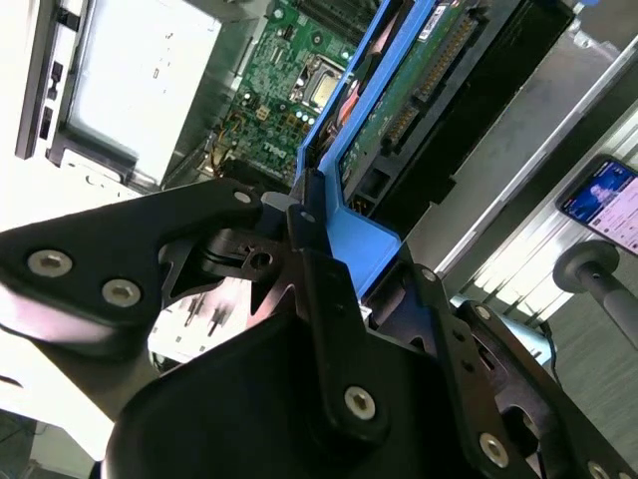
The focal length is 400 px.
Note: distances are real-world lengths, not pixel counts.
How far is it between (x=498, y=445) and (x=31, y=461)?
276.0cm

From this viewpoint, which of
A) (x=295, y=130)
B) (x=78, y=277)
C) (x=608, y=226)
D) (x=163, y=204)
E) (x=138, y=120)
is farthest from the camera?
(x=608, y=226)

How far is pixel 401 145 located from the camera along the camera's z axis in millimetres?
127

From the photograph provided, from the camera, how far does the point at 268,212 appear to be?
0.384ft

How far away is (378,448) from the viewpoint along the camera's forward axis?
65mm

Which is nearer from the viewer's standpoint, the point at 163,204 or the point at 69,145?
the point at 163,204

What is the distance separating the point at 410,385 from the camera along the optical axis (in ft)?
0.269

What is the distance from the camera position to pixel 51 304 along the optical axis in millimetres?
61

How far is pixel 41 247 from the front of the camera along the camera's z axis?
0.222 feet

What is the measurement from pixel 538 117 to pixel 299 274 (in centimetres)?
33.4

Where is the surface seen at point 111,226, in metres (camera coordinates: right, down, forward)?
(-0.042, -0.002, 0.079)

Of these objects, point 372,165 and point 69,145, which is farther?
point 69,145

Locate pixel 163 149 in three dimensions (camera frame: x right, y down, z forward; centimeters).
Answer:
(-11.7, -6.7, 29.8)

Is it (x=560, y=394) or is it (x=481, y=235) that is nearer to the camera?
(x=560, y=394)

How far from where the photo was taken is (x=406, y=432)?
71 millimetres

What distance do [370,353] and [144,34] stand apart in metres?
0.271

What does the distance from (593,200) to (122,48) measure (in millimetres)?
504

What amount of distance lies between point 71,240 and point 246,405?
4.4cm

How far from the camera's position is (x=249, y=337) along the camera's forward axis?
2.97 inches

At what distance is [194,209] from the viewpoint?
96 mm

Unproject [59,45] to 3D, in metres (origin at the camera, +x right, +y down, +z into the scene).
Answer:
(-0.169, -0.125, 0.255)

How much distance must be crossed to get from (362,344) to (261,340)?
0.020 meters

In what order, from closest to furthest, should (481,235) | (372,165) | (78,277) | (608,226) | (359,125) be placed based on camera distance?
(78,277) < (372,165) < (359,125) < (481,235) < (608,226)
